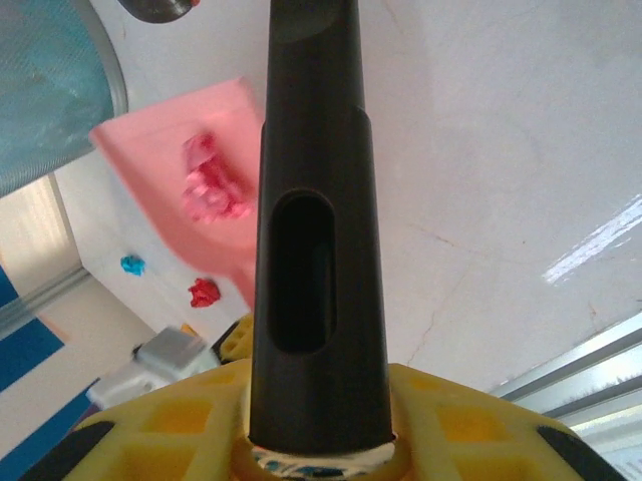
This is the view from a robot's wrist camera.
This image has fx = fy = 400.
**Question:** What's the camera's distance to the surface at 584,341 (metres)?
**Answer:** 0.274 metres

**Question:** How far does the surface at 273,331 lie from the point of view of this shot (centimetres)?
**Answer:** 7.0 centimetres

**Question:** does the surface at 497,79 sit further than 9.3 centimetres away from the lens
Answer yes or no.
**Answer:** yes

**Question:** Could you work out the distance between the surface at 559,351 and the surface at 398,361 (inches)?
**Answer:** 6.3 inches

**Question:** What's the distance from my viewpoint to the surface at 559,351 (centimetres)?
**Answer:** 29.0 centimetres

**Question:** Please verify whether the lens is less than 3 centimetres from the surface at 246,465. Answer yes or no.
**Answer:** no

